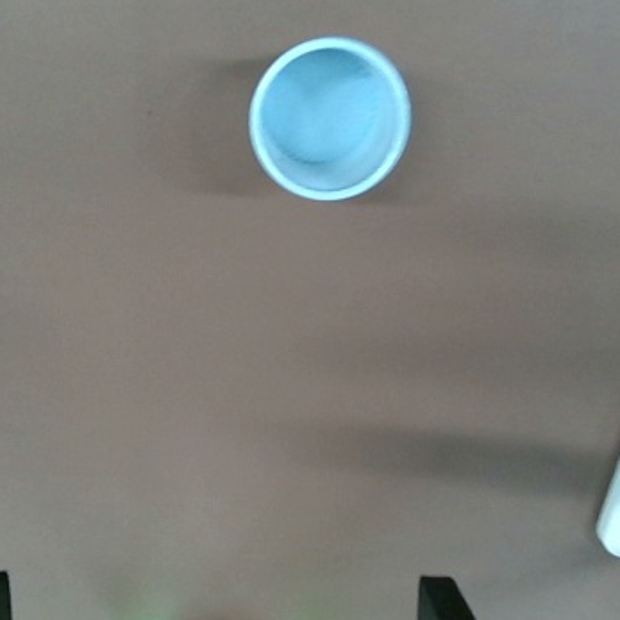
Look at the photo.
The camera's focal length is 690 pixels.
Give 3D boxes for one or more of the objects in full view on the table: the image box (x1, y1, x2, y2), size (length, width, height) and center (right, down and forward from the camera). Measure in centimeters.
1. light blue cup: [248, 38, 411, 200], [9.1, 8.8, 9.2], [0.9, -12.4, 45.0] cm

